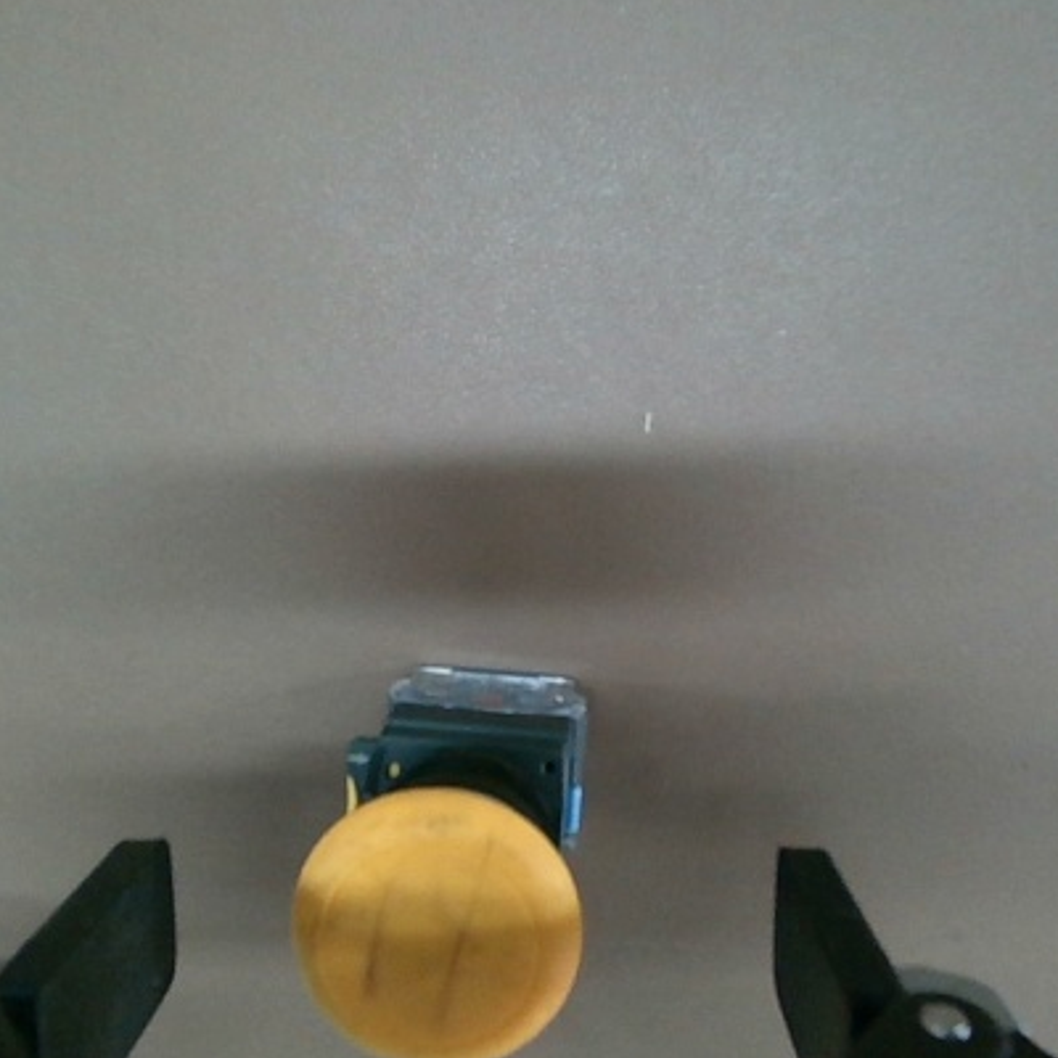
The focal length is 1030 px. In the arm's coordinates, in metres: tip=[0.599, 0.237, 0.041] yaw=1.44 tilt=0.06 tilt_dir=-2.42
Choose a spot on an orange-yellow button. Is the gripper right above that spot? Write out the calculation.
Orange-yellow button: at (435, 929)
Spot straight below the gripper: (484, 873)
Error right in the image: about -0.003 m
Error up in the image: about 0.007 m (measured parallel to the ground, though from here the point appears below the landing spot)
Image right, in the arm's axes = (cos(yaw), sin(yaw)) = (cos(1.44), sin(1.44)) = (0.130, 0.991)
Image up, in the arm's axes = (-sin(yaw), cos(yaw)) = (-0.991, 0.130)
Move = error right * image right + error up * image up = -0.003 * (0.130, 0.991) + 0.007 * (-0.991, 0.130) = (-0.007, -0.002) m
Target = tip + move = (0.599, 0.237) + (-0.007, -0.002) = (0.592, 0.235) m
Length of the move = sqrt((-0.007)^2 + (-0.002)^2) = 0.007 m
Lined up (within 0.02 m)? 0.007 < 0.02, so yes
